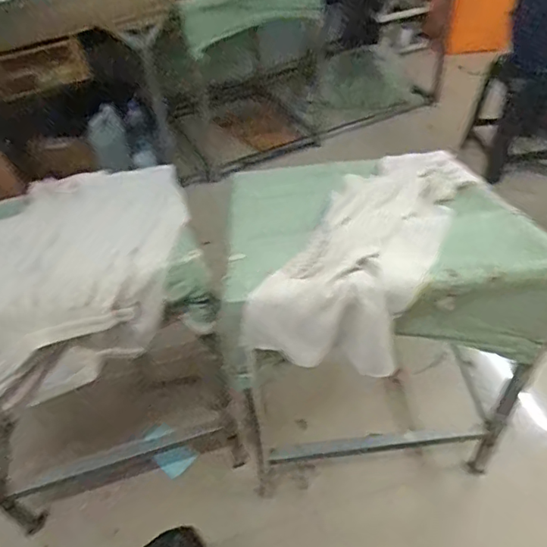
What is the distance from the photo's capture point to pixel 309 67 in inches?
92.69

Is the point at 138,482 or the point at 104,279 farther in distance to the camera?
the point at 138,482

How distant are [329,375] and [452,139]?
4.619ft

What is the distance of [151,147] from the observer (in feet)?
7.251

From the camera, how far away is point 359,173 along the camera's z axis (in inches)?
50.70

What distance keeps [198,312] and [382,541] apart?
0.749 metres

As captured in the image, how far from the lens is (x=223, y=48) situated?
83.58 inches

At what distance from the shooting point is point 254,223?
42.03 inches

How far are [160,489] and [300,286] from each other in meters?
0.886

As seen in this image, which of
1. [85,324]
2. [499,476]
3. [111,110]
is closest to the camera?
[85,324]

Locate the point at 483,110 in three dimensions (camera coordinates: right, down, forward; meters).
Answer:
(0.886, -0.688, 2.209)

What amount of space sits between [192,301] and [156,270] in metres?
0.115

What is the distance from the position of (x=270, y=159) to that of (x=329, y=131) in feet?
1.027

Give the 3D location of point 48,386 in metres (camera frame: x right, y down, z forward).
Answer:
(-0.395, 0.199, 0.922)

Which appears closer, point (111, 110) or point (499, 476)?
point (499, 476)

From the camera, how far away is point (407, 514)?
4.197 ft

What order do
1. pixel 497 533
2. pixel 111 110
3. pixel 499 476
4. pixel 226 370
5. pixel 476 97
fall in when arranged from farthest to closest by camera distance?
pixel 476 97
pixel 111 110
pixel 499 476
pixel 497 533
pixel 226 370

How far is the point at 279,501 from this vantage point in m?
1.367

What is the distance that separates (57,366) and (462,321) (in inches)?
27.92

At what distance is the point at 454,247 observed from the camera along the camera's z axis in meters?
1.002

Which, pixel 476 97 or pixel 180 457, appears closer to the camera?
pixel 180 457

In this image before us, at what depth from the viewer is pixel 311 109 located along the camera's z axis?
239.8 cm

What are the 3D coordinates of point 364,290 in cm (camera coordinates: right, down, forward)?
(14.7, 2.7, 84.3)
